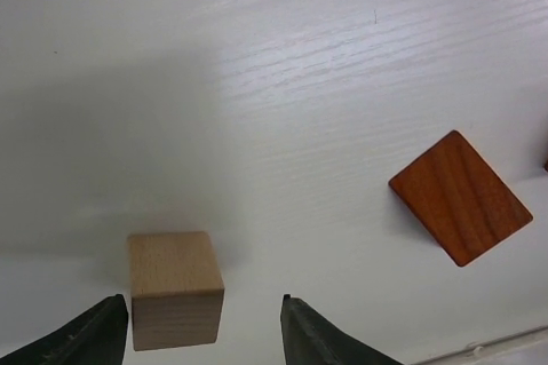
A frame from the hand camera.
Input: Would panning the wrist camera slightly right bring the brown wooden block seen at (460, 198) nearer the image centre? Format: JSON
Output: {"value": "yes"}
Input: Does the brown wooden block seen at (460, 198) come after or before the image centre in a right-to-left scan? Format: JSON
Output: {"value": "before"}
